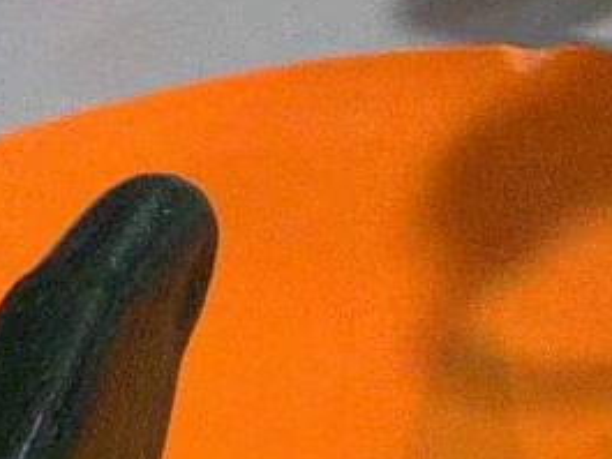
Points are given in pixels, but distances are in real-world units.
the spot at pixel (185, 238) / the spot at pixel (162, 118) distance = 7.9 in
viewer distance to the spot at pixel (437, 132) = 10.0 in
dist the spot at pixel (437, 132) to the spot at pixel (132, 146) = 3.6 in
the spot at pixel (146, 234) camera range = 3.5 in
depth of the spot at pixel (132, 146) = 11.1 in
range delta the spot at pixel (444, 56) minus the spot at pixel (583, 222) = 2.7 in
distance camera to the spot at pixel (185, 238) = 3.7 in
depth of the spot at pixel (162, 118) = 11.4 in
